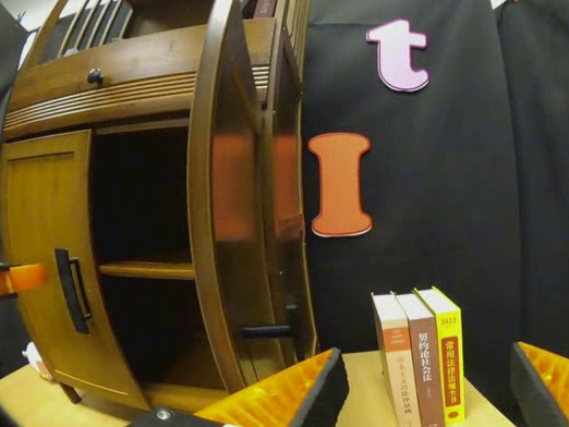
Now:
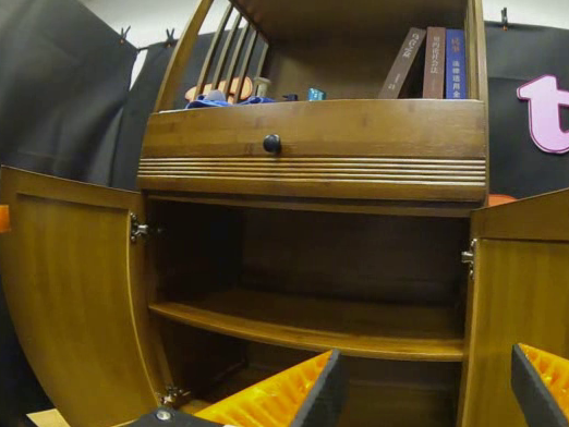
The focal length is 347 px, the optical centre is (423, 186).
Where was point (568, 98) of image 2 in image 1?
[421, 40]
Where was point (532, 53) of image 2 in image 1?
[388, 2]
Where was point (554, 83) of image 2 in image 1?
[406, 26]
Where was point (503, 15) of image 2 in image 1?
out of view
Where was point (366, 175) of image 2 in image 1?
[163, 92]
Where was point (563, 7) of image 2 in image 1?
out of view
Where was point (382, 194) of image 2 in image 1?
[173, 107]
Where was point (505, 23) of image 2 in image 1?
out of view
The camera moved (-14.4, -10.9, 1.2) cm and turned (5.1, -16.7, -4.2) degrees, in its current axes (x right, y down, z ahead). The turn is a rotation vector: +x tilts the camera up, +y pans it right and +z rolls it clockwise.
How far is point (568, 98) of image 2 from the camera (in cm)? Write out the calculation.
In image 1: (421, 40)
Lens distortion: too large to triangulate
Depth by eye ≈ 106.9 cm
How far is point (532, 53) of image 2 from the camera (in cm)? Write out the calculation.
In image 1: (388, 2)
Lens distortion: too large to triangulate
Depth by eye ≈ 112.2 cm
